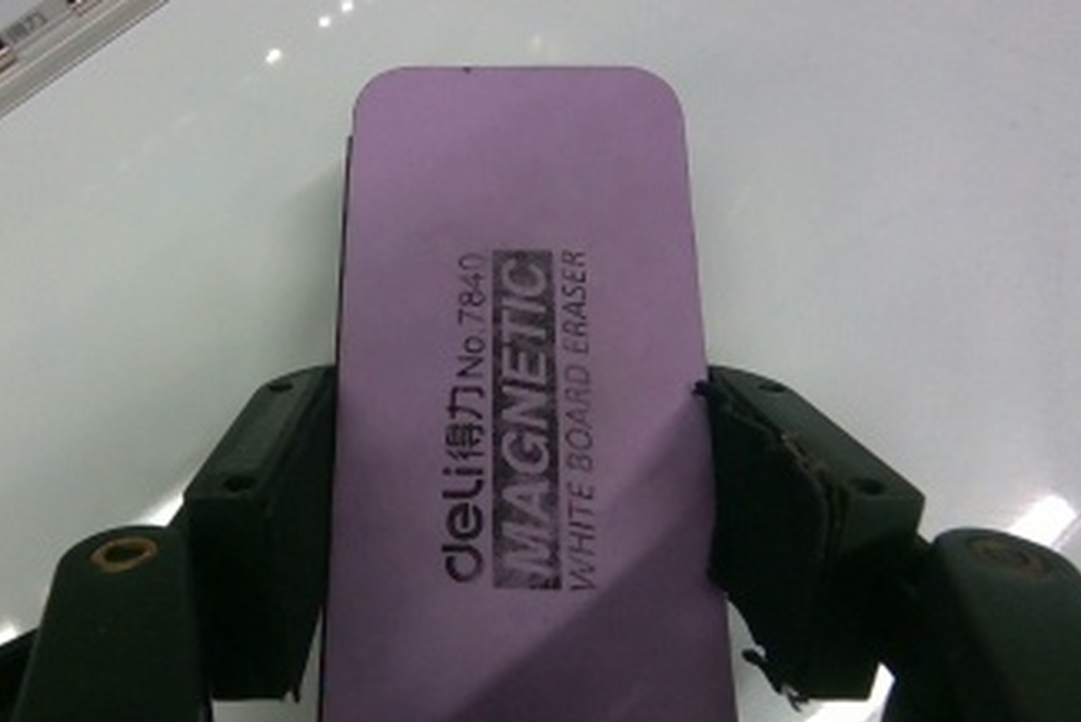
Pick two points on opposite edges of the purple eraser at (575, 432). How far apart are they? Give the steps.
Physical span ≈ 4.4 cm
Opposite edges: (340, 432), (706, 432)
Span in pixels = 706 − 340 = 366 px
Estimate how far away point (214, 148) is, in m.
0.144
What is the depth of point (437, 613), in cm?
8.0
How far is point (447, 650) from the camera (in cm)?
7.9
